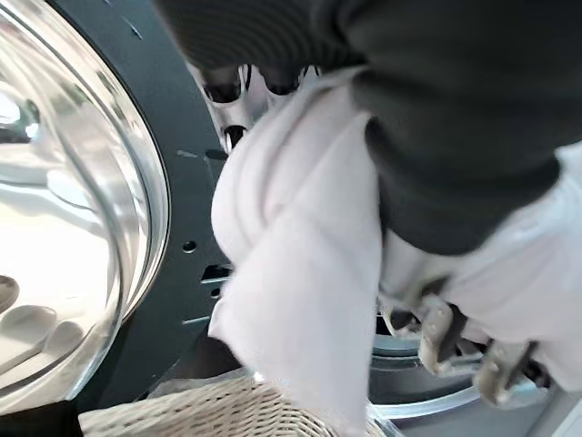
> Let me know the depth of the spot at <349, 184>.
Approximately 73 millimetres.
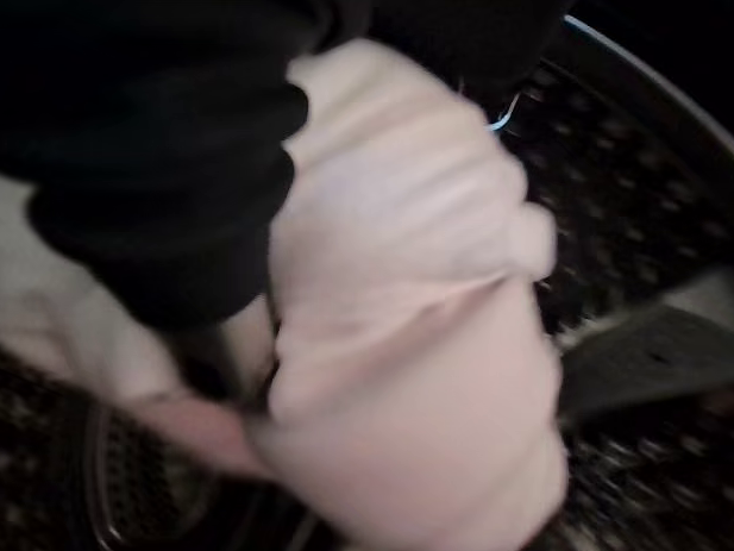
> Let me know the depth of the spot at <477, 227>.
Approximately 96 millimetres.
